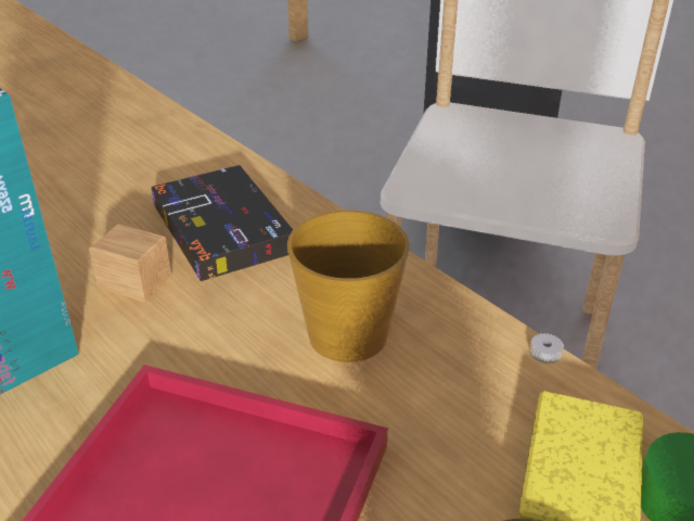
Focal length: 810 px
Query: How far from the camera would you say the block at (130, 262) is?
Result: Roughly 24.6 inches.
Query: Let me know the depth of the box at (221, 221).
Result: Roughly 27.6 inches.
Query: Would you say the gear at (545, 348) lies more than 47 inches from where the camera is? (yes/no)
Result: No.
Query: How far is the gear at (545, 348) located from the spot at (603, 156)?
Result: Roughly 40.4 inches.
